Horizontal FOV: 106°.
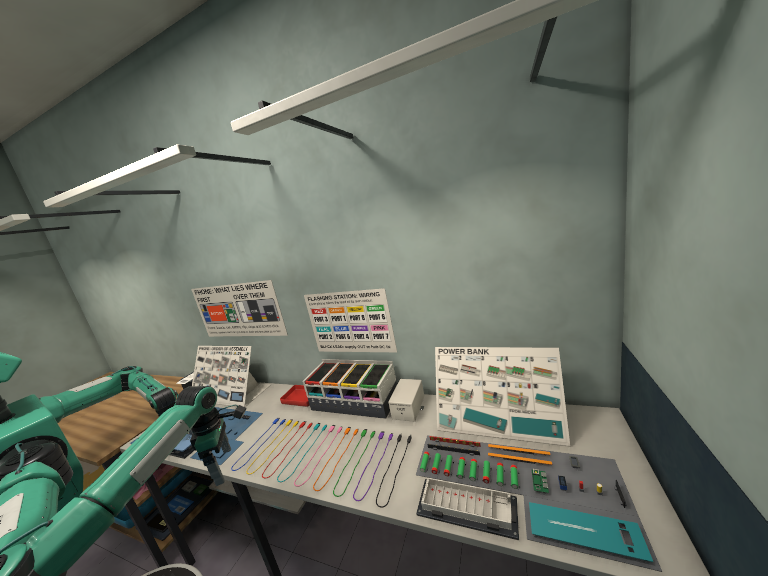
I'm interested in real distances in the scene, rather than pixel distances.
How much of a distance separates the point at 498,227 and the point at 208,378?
5.402 ft

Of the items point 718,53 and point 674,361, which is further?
point 674,361

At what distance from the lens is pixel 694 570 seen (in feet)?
1.921

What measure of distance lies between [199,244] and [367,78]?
1.359m

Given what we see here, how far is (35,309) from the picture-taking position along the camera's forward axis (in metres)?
1.973

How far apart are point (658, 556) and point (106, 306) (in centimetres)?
296.0

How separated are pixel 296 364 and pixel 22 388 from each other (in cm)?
195.3

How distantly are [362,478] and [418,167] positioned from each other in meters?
1.063

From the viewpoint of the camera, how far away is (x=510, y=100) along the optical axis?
0.868m

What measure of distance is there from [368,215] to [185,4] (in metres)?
1.060

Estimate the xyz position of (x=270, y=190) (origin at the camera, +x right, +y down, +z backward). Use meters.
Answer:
(-0.498, -0.428, -1.266)

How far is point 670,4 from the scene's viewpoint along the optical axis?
1.873ft

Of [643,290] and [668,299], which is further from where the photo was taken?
[643,290]

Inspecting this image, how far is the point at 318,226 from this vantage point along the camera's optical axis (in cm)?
123.6

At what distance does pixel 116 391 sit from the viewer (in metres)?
1.316

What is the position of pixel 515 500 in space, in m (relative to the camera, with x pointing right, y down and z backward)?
(0.352, 0.569, -0.773)

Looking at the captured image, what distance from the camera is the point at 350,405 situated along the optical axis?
122.9 cm

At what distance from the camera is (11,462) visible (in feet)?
2.272

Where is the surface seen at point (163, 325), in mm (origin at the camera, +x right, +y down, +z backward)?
(-1428, 243, -1870)

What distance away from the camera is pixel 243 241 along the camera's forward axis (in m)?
1.411

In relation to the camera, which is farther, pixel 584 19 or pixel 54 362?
pixel 54 362

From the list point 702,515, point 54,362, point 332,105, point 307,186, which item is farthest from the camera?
point 54,362

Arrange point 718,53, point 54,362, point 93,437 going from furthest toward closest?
point 54,362
point 93,437
point 718,53
